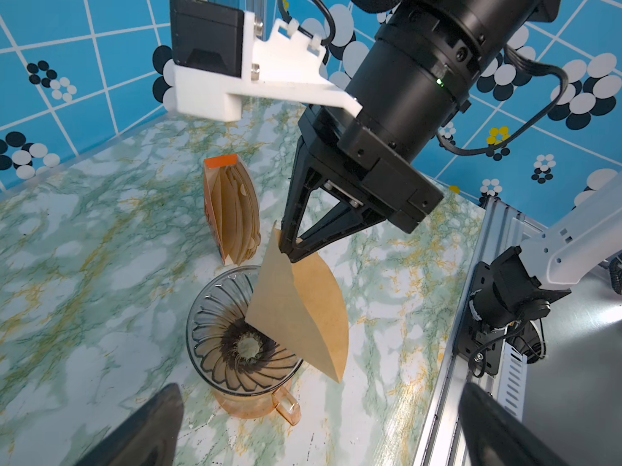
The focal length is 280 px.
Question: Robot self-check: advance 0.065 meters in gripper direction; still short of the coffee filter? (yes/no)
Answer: Yes.

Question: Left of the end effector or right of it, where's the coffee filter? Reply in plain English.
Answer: Measured against the claw, the coffee filter lies left.

